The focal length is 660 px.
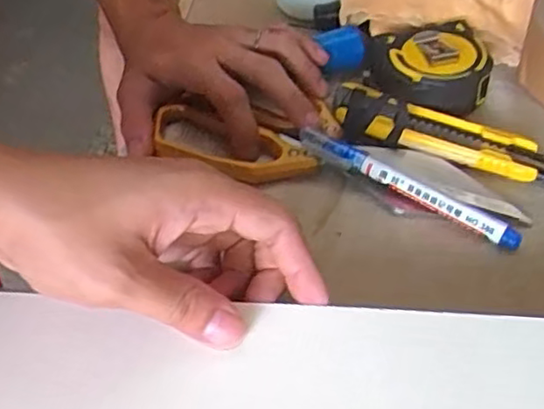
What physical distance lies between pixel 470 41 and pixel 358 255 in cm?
17.4

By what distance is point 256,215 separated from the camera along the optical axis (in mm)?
282

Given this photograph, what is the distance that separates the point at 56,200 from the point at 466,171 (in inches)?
9.27

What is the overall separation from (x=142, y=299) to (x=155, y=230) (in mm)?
28

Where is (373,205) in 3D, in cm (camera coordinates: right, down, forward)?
(5.7, 0.0, 37.2)

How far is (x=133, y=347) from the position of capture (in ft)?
0.948

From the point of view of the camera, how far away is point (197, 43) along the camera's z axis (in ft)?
1.415

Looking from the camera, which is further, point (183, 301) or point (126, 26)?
point (126, 26)

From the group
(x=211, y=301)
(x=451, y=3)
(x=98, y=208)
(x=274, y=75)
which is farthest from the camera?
(x=451, y=3)

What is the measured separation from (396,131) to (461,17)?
12.0cm

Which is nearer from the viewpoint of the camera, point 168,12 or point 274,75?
point 274,75

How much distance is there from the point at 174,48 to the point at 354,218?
167 millimetres

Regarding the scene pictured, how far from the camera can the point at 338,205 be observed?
37.2 centimetres

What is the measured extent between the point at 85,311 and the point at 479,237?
0.655 feet

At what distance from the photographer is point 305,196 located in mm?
379

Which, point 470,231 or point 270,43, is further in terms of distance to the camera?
point 270,43

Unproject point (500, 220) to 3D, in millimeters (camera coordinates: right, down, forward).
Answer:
(119, 8, 345)

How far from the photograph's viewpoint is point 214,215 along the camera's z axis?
27.6cm

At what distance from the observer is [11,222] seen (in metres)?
0.252

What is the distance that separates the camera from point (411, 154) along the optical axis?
39.4cm

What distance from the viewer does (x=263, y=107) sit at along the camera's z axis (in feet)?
1.376

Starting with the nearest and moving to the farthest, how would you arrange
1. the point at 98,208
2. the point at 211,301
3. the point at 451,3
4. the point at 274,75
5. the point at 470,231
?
the point at 98,208
the point at 211,301
the point at 470,231
the point at 274,75
the point at 451,3

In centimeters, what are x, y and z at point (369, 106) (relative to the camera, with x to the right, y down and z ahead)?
(6.0, -6.1, 40.9)
